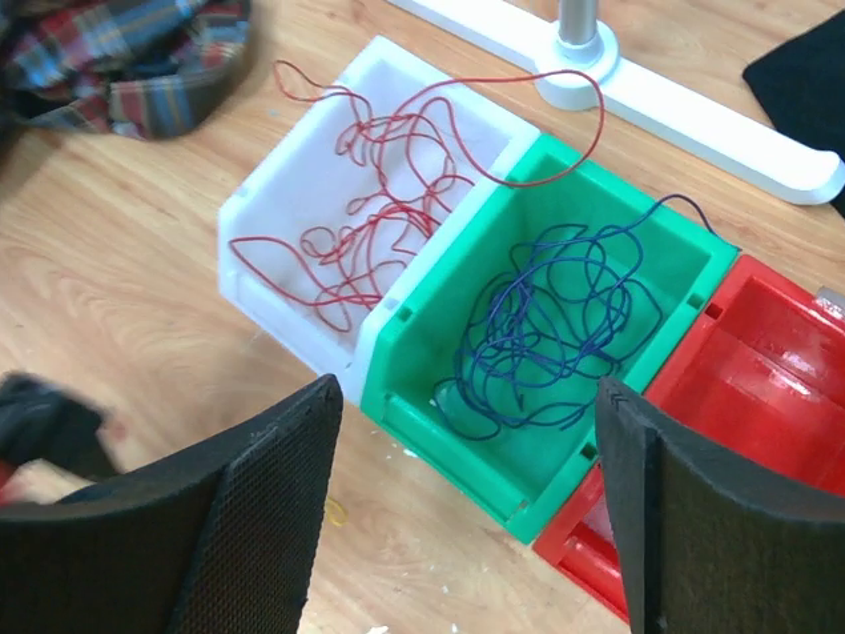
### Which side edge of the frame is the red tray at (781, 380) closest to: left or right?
Right

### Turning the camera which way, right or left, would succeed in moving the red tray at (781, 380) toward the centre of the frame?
Right

